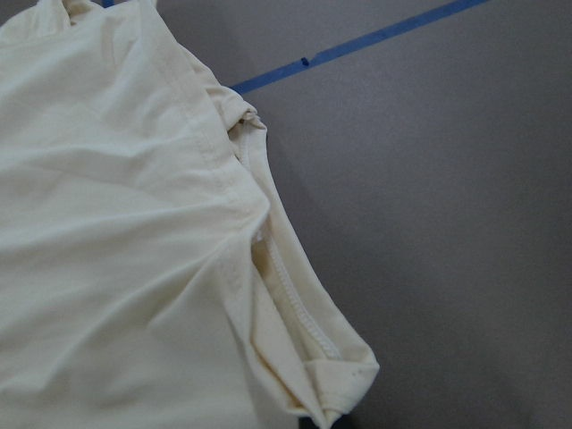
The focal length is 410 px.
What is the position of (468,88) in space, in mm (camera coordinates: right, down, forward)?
(113, -77, 257)

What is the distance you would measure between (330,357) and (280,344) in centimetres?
2.5

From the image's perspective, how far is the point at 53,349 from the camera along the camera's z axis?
222 mm

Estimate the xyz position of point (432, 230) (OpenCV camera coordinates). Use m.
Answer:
(0.079, 0.009, 0.225)

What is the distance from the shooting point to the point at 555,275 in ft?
0.671

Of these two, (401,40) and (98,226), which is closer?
(98,226)

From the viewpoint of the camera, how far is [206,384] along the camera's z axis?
0.202m

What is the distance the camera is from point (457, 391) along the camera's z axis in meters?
0.192

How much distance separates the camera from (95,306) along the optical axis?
22.7 cm

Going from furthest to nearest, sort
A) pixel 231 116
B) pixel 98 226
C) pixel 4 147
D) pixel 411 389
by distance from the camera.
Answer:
pixel 4 147 → pixel 231 116 → pixel 98 226 → pixel 411 389

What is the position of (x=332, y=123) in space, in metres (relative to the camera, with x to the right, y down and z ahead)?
(0.029, -0.057, 0.264)

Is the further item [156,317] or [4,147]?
[4,147]

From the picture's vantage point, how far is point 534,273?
20.7cm

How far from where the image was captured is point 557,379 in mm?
186

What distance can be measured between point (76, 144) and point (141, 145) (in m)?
0.049

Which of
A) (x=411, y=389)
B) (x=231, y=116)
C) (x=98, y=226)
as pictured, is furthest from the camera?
(x=231, y=116)

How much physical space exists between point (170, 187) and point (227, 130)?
0.053 m

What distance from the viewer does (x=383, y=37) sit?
0.284 metres

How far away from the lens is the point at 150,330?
8.41 inches

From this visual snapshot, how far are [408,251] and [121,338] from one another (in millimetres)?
158

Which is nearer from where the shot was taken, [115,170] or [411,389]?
[411,389]

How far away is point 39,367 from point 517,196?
27.3cm

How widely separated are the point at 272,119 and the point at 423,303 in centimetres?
14.9
